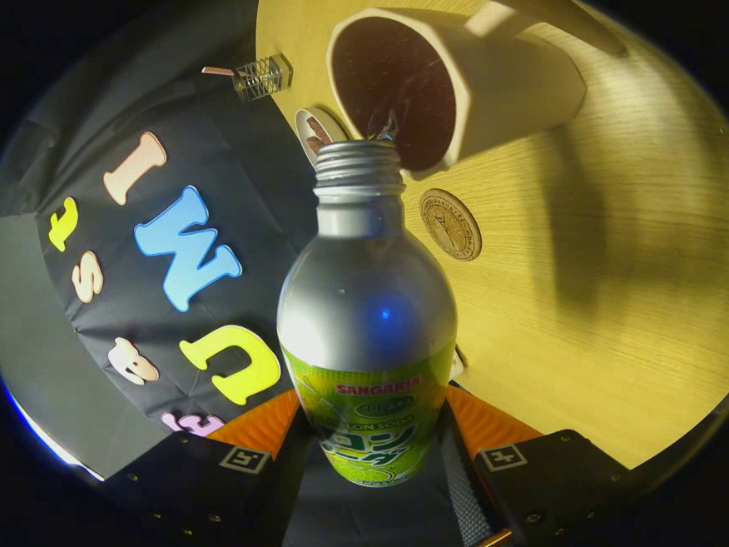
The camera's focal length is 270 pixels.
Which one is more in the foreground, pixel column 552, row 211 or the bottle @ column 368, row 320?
the bottle @ column 368, row 320
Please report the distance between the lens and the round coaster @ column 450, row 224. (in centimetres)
31.6 cm
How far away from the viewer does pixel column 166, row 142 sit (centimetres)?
60.1 cm
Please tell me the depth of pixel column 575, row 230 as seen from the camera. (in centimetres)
16.6 cm
